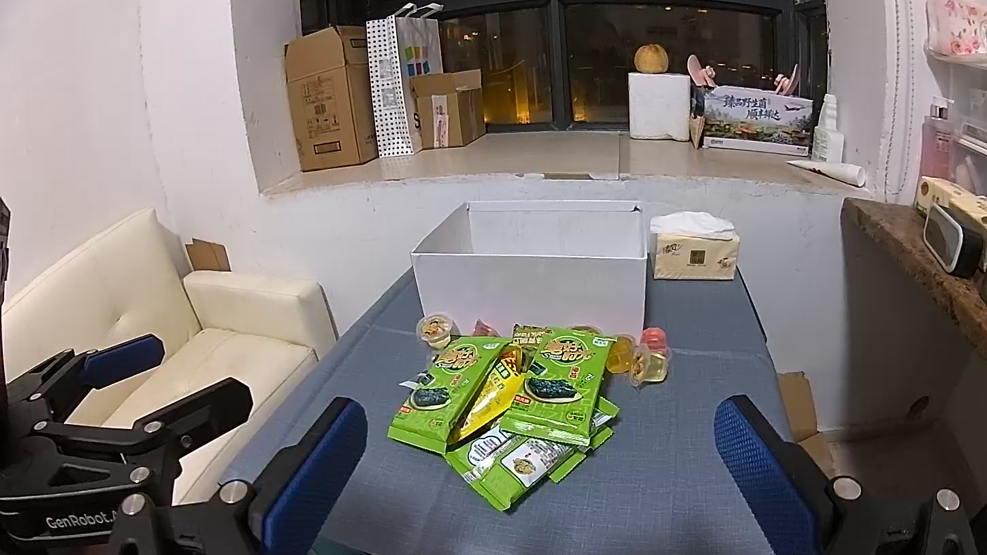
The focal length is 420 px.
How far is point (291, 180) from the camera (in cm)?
100.9
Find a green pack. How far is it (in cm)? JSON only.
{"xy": [425, 419], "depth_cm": 37.0}
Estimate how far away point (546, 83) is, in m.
1.21
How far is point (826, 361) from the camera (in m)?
0.83
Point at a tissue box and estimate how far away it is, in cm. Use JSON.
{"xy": [678, 256], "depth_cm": 62.1}
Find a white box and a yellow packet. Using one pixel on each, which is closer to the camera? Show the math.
White box: at (501, 262), depth ≈ 48.0 cm
Yellow packet: at (504, 379), depth ≈ 40.5 cm
Comparison: 40.5 < 48.0
Answer: yellow packet
